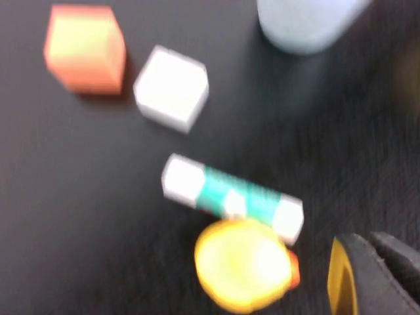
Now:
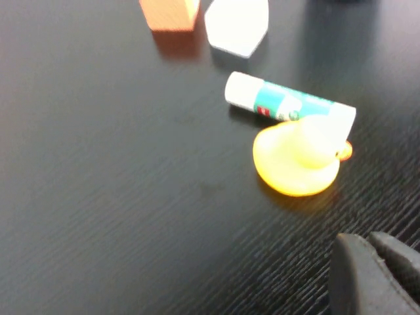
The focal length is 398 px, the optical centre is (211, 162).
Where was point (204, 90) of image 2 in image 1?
[138, 165]
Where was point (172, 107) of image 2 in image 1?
[103, 188]
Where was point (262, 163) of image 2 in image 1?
[207, 280]
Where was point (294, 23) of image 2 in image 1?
[236, 69]
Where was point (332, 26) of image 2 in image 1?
[278, 74]
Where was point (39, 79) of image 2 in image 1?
out of view
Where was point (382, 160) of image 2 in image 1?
[328, 253]
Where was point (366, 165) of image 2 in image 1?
[312, 260]
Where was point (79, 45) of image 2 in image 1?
out of view
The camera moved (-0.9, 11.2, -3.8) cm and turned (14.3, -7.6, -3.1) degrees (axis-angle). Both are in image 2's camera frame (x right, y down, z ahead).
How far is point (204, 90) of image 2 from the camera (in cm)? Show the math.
In image 1: (138, 165)
Lens distortion: small
Corrected for the turn = (138, 165) rotated by (-14.3, 7.6, 3.1) degrees = (188, 263)
Shift in y = 263 - 90 = 173 px
Pixels from centre = 263 - 162 = 101 px
Depth = (focal length * move down - pixels from centre * move ahead) / shift = (398 * 11.2 - 101 * (-3.8)) / 173 = (4457.6 - (-383.8)) / 173 = 4841.4 / 173 = 28.0 cm
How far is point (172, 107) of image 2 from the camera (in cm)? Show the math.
In image 1: (103, 188)
Lens distortion: small
Corrected for the turn = (103, 188) rotated by (-14.3, 7.6, 3.1) degrees = (151, 285)
Shift in y = 285 - 107 = 178 px
Pixels from centre = 285 - 162 = 123 px
Depth = (focal length * move down - pixels from centre * move ahead) / shift = (398 * 11.2 - 123 * (-3.8)) / 178 = (4457.6 - (-467.4)) / 178 = 4925 / 178 = 27.7 cm
